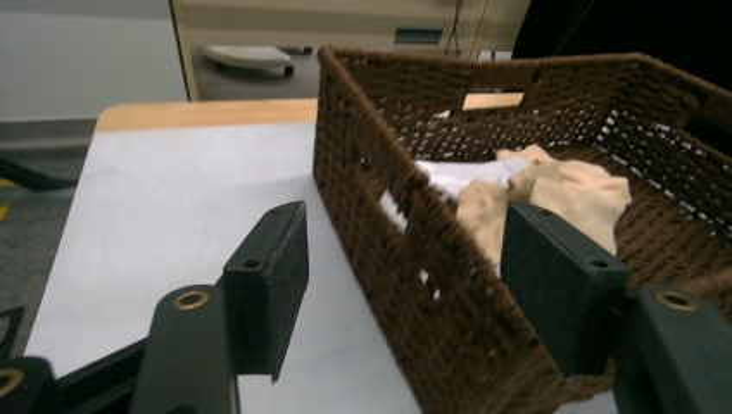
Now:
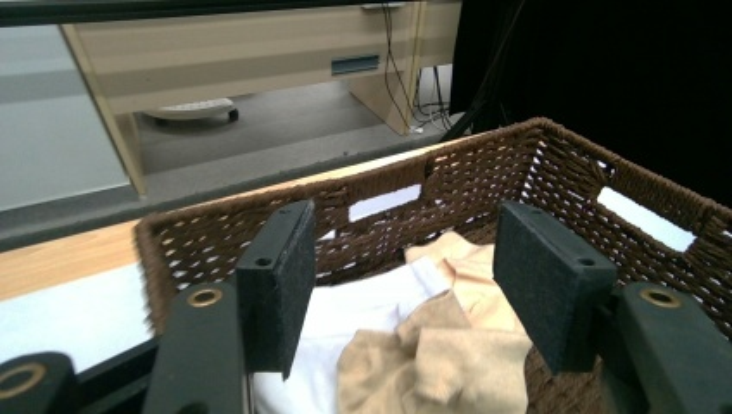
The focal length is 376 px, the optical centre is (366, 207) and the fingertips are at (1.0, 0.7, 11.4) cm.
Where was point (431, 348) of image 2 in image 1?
[544, 190]
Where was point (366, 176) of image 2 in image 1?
[489, 65]
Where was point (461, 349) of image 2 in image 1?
[568, 197]
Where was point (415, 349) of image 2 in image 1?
[530, 190]
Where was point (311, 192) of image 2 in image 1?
[445, 64]
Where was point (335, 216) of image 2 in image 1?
[456, 95]
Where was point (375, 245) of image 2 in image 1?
[474, 139]
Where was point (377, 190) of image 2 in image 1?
[493, 82]
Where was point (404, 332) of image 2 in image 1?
[518, 181]
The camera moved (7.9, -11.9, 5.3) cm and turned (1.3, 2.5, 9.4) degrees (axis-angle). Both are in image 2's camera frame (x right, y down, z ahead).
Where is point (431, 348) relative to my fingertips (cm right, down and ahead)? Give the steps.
Match in image 1: (544, 190)
Lens distortion: small
With the camera's turn undone = (544, 190) rotated by (-1.3, -2.5, -9.4) degrees = (520, 172)
Disparity in y = 172 - 348 = -176 px
Pixels from centre = 172 - 207 = -35 px
Depth = (focal length * move down - pixels from centre * move ahead) / disparity = (376 * (-11.9) - (-35) * 5.3) / (-176) = (-4474.4 - (-185.5)) / (-176) = -4288.9 / (-176) = 24.4 cm
Right of the camera = (x - centre x) * depth / focal length = (431 - 366) * 24.4 / 376 = 4.2 cm
Down from the camera = (y - centre y) * depth / focal length = (348 - 207) * 24.4 / 376 = 9.1 cm
From the fingertips = (right, down, depth) - fingertips = (4.2, 9.1, 24.4) - (1.0, 0.7, 11.4) = (3.2, 8.4, 13.0) cm
Between the fingers? no
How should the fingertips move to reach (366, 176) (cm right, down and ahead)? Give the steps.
Match in image 1: (489, 65)
Lens distortion: small
With the camera's turn undone = (489, 65) rotated by (-1.3, -2.5, -9.4) degrees = (447, 60)
Disparity in y = 60 - 176 = -116 px
Pixels from centre = 60 - 207 = -147 px
Depth = (focal length * move down - pixels from centre * move ahead) / disparity = (376 * (-11.9) - (-147) * 5.3) / (-116) = (-4474.4 - (-779.1)) / (-116) = -3695.3 / (-116) = 31.9 cm
Right of the camera = (x - centre x) * depth / focal length = (366 - 366) * 31.9 / 376 = 0.0 cm
Down from the camera = (y - centre y) * depth / focal length = (176 - 207) * 31.9 / 376 = -2.6 cm
From the fingertips = (right, down, depth) - fingertips = (0.0, -2.6, 31.9) - (1.0, 0.7, 11.4) = (-1.0, -3.3, 20.5) cm
Between the fingers? no
